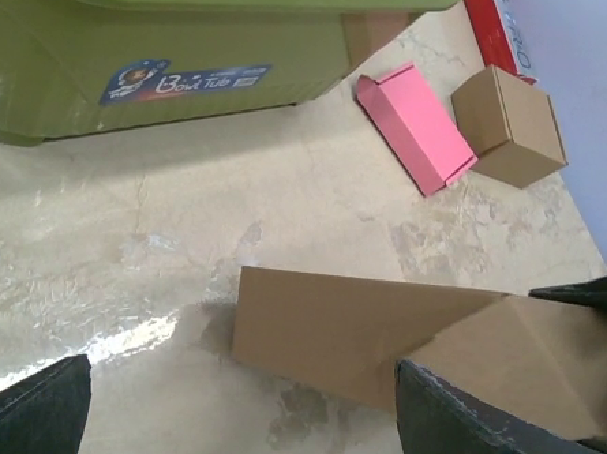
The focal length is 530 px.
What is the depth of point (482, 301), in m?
0.209
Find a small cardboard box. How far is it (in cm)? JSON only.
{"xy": [508, 120], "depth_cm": 57.4}
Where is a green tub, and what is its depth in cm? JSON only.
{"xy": [34, 44], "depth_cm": 24.3}
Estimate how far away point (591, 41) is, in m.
0.707
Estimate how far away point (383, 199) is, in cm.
51.7
